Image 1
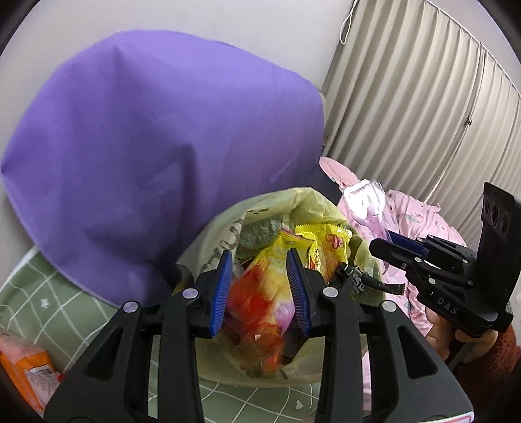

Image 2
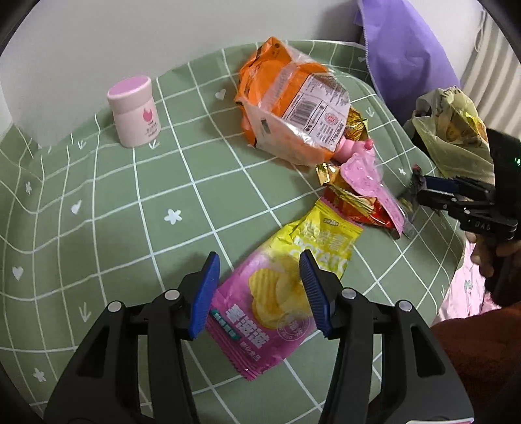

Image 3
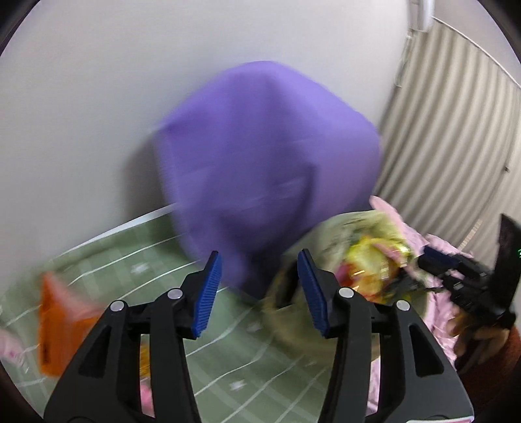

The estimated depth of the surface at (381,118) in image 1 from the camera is 53in.
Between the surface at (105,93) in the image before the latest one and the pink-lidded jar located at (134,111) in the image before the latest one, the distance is 4in.
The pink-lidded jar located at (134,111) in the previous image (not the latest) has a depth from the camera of 6in.
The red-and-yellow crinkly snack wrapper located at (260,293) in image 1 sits 6in from the camera.
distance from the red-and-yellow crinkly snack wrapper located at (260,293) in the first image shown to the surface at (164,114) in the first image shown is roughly 7in
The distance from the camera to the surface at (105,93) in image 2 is 7in.
